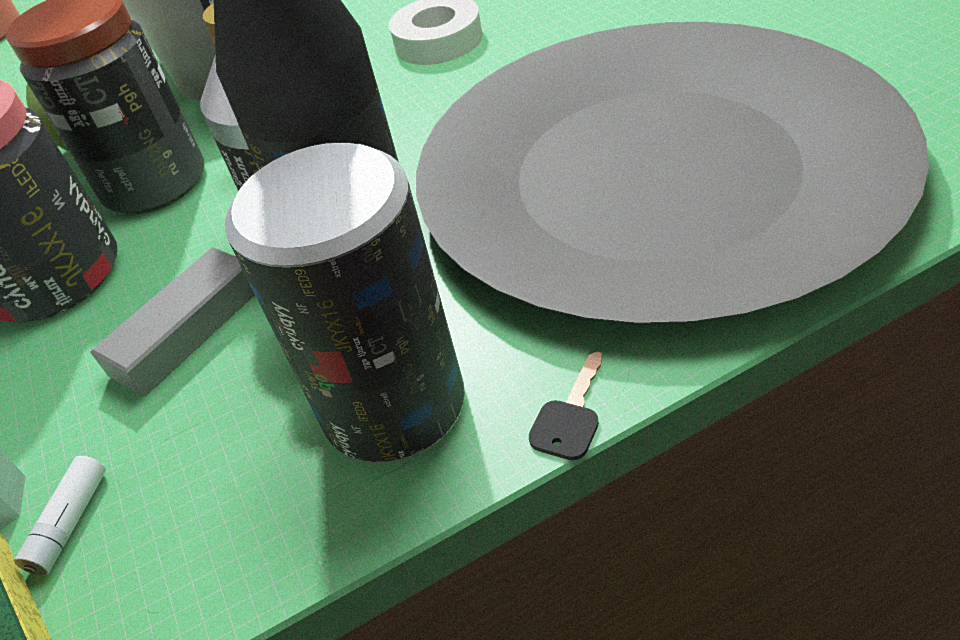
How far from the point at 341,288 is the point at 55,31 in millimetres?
277

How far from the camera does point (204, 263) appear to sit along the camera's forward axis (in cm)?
43.8

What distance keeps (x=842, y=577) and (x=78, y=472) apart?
117.7 centimetres

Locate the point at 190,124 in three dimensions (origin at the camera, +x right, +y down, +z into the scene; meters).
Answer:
(-0.202, -0.136, 0.583)

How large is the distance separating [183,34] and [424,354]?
359mm

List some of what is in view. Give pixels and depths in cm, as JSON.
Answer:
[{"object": "key", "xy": [568, 419], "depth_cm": 35.3}, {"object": "block", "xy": [174, 322], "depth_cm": 40.9}]

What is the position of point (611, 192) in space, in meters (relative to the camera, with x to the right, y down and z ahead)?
(0.071, -0.069, 0.451)

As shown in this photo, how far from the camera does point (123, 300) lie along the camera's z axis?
46.1 cm

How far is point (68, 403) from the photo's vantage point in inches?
16.24

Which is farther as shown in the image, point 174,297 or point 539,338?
point 174,297

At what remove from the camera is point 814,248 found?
384 mm

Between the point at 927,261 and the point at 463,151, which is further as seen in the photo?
the point at 463,151

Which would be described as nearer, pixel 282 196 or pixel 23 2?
pixel 282 196

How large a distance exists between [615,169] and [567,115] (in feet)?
0.209

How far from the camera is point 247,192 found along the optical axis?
0.297 m

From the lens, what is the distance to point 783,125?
1.531 feet

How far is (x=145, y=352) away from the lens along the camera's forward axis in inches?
15.68

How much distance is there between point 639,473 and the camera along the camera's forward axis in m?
1.421
